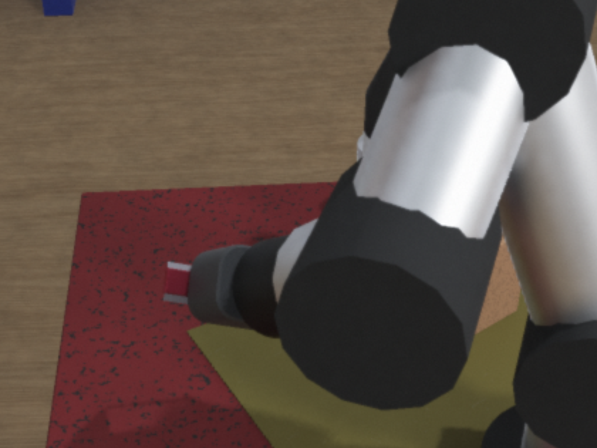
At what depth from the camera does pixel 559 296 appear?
0.690 m

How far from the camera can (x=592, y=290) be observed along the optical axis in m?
0.681

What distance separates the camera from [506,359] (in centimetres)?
95.7

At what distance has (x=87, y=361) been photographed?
946mm

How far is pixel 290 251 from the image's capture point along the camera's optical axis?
652 mm

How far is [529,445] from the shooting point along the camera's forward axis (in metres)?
0.795

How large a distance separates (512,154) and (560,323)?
14.8 cm

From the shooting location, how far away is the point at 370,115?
3.144 feet

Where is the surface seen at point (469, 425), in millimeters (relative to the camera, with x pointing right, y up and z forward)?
(140, -166, 890)

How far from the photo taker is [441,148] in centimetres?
58.7

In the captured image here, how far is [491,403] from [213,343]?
0.248 metres

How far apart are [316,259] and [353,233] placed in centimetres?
2.5

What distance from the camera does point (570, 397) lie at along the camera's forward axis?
70.9 centimetres

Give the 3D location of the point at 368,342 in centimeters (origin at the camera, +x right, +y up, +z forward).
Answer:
(3.8, -6.4, 57.9)

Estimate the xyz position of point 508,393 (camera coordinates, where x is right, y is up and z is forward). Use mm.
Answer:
(177, -144, 922)
